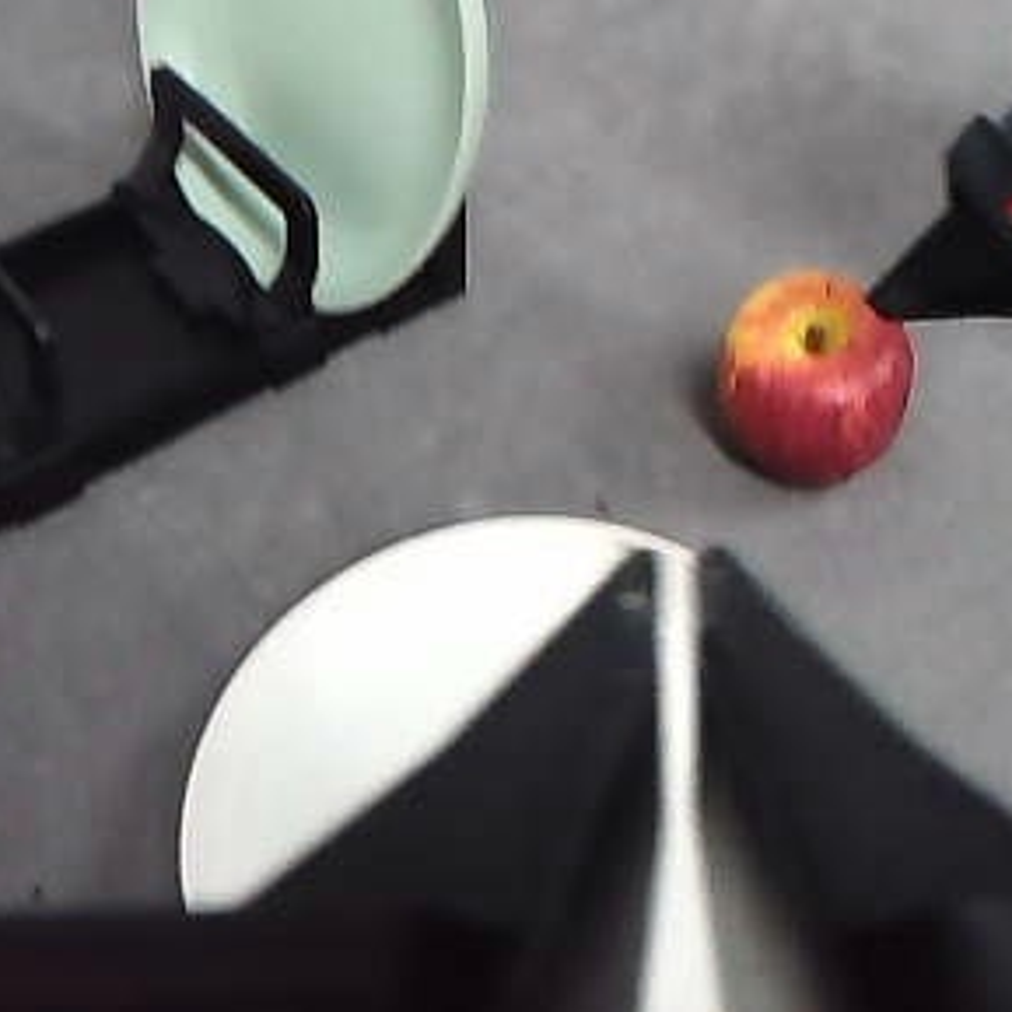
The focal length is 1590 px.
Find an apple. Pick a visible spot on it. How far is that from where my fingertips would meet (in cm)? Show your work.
Where the fingertips would meet: at (689, 661), depth: about 12.3 cm
Apple: at (817, 372), depth: about 55.2 cm
Forward = object depth - fingertip depth = 55.2 - 12.3 = 42.9 cm
Right of the fingertips: about 4.8 cm
Down from the fingertips: about 0.3 cm
Distance = sqrt(forward^2 + right^2 + down^2) = sqrt(42.9^2 + 4.8^2 + 0.3^2) = 43.2 cm
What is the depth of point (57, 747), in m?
0.497
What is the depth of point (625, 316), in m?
0.648
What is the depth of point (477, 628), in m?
0.530
